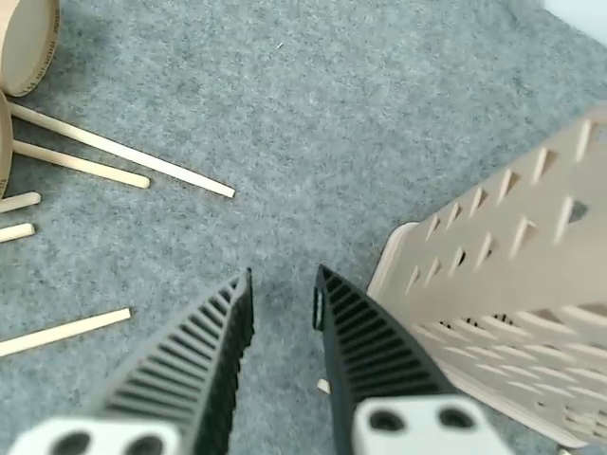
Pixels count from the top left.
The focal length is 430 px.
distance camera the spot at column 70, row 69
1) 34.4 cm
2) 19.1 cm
2
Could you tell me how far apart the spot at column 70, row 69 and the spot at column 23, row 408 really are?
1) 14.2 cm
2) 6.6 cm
1
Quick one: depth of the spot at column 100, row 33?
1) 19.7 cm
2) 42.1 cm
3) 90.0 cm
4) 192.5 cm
1
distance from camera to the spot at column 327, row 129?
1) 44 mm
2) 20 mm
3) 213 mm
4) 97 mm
3
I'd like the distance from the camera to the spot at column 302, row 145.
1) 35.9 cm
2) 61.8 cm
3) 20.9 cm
3
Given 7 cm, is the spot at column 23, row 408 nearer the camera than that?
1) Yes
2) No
2
